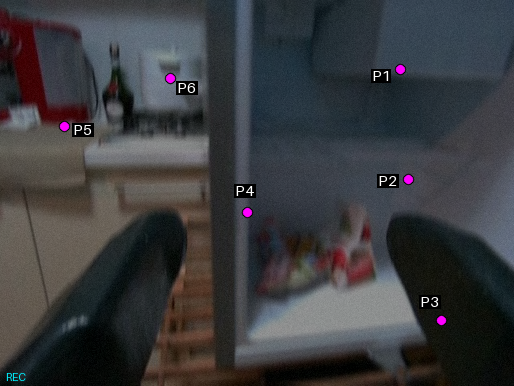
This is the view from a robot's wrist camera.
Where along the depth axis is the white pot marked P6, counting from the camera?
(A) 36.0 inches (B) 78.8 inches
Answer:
(A) 36.0 inches
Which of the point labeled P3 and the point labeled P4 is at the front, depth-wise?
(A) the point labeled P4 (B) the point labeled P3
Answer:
(B) the point labeled P3
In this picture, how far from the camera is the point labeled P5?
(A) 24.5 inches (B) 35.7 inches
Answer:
(B) 35.7 inches
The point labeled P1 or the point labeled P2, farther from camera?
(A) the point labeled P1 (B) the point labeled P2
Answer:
(B) the point labeled P2
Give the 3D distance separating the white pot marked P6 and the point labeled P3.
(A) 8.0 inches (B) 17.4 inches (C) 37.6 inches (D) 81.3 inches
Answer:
(C) 37.6 inches
